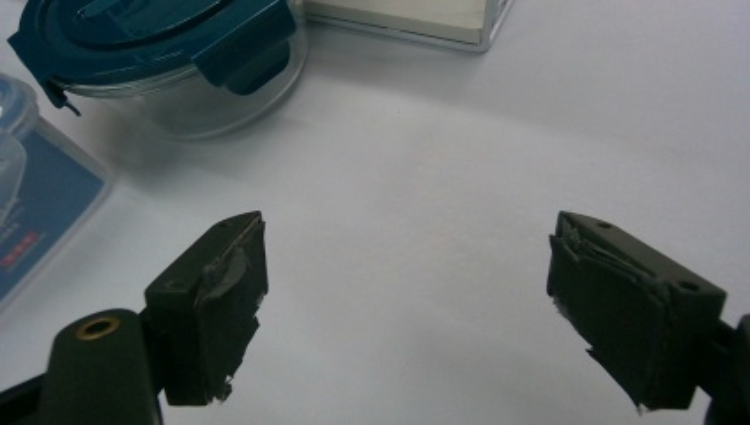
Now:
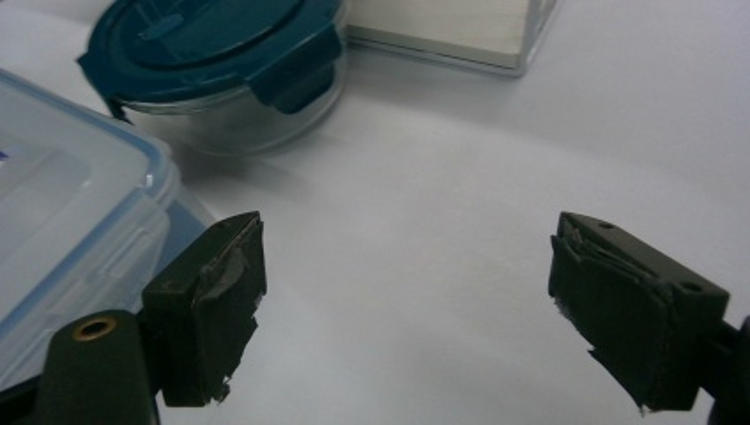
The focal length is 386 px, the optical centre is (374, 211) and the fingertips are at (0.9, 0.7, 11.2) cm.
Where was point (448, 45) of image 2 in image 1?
[409, 20]
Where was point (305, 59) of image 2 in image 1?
[254, 35]
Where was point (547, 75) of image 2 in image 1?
[512, 51]
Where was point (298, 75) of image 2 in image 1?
[249, 52]
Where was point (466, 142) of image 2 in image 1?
[430, 121]
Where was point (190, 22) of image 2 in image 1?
out of view
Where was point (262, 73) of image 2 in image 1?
[209, 51]
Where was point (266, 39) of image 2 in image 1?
[215, 14]
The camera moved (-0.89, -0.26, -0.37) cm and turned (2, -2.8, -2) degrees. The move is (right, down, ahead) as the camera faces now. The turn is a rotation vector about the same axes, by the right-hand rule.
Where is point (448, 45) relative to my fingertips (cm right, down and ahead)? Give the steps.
Same point in image 1: (409, 20)
Lens distortion: small
With the camera's turn undone = (409, 20) rotated by (-2, 2.8, 2) degrees = (434, 37)
Disparity in x = 434 - 448 = -14 px
Pixels from centre = 434 - 374 = 60 px
Depth = (focal length * move right - pixels from centre * move ahead) / disparity = (386 * (-0.89) - 60 * (-0.37)) / (-14) = (-343.54 - (-22.2)) / (-14) = -321.34 / (-14) = 23.0 cm
Right of the camera = (x - centre x) * depth / focal length = (448 - 374) * 23.0 / 386 = 4.4 cm
Down from the camera = (y - centre y) * depth / focal length = (45 - 211) * 23.0 / 386 = -9.9 cm
Offset = (right, down, depth) - fingertips = (4.4, -9.9, 23.0) - (0.9, 0.7, 11.2) = (3.5, -10.6, 11.8) cm
Between the fingers? no
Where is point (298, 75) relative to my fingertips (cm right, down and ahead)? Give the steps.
Same point in image 1: (249, 52)
Lens distortion: small
With the camera's turn undone = (249, 52) rotated by (-2, 2.8, 2) degrees = (276, 66)
Disparity in x = 276 - 298 = -22 px
Pixels from centre = 276 - 374 = -98 px
Depth = (focal length * move right - pixels from centre * move ahead) / disparity = (386 * (-0.89) - (-98) * (-0.37)) / (-22) = (-343.54 - 36.26) / (-22) = -379.8 / (-22) = 17.3 cm
Right of the camera = (x - centre x) * depth / focal length = (298 - 374) * 17.3 / 386 = -3.4 cm
Down from the camera = (y - centre y) * depth / focal length = (75 - 211) * 17.3 / 386 = -6.1 cm
Offset = (right, down, depth) - fingertips = (-3.4, -6.1, 17.3) - (0.9, 0.7, 11.2) = (-4.3, -6.8, 6.1) cm
Between the fingers? no
